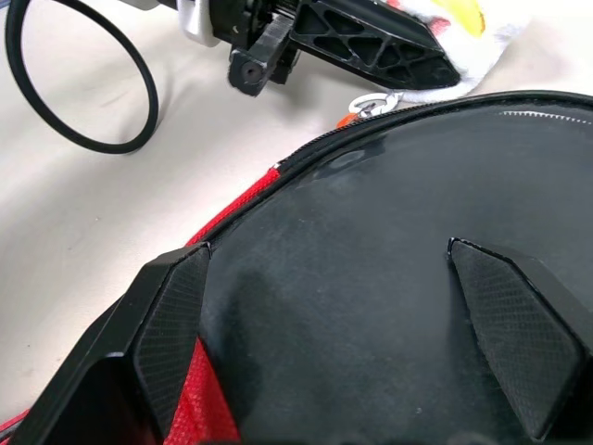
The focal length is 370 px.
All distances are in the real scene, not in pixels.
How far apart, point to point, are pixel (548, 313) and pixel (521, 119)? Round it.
roughly 9 centimetres
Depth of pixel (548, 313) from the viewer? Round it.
roughly 6 centimetres
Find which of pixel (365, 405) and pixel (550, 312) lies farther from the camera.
pixel (365, 405)
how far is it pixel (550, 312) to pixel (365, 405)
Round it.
roughly 5 centimetres
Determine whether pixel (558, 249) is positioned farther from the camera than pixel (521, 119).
no
